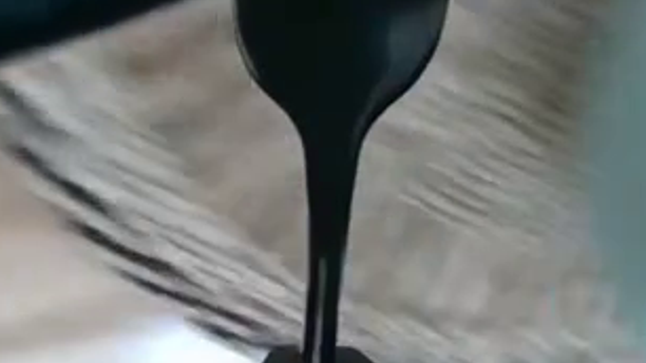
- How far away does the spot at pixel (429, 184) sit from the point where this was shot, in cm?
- About 20.5 cm
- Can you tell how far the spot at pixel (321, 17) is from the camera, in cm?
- About 9.8 cm
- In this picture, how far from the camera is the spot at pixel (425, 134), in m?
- About 0.196 m
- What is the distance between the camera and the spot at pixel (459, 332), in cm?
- About 24.3 cm
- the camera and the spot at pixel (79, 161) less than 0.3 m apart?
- Yep
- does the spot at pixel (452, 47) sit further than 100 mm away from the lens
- Yep
